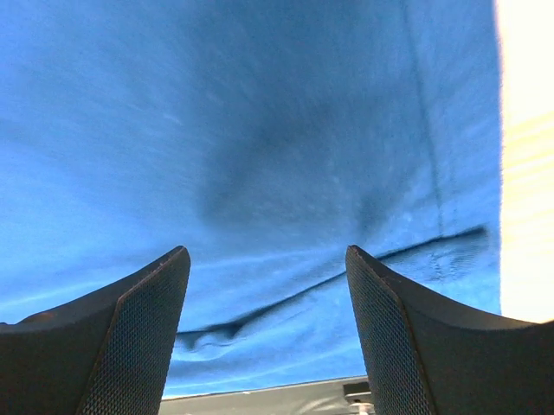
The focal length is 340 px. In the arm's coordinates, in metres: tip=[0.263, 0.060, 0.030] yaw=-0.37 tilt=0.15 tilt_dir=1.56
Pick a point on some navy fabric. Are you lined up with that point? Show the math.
Navy fabric: pixel (266, 136)
Spot straight below the gripper: (268, 225)
Offset right in the image ≈ 0.001 m
Offset up in the image ≈ 0.049 m
Image right, in the arm's axes = (cos(yaw), sin(yaw)) = (cos(-0.37), sin(-0.37)) = (0.932, -0.362)
Image up, in the arm's axes = (-sin(yaw), cos(yaw)) = (0.362, 0.932)
Move = offset right × image right + offset up × image up = 0.001 × (0.932, -0.362) + 0.049 × (0.362, 0.932) = (0.019, 0.045) m
New position = tip + move = (0.263, 0.060) + (0.019, 0.045) = (0.282, 0.105) m
Length of the move = √(0.019² + 0.045²) = 0.049 m
Lined up (within 0.02 m)? 0.049 ≥ 0.02, so no
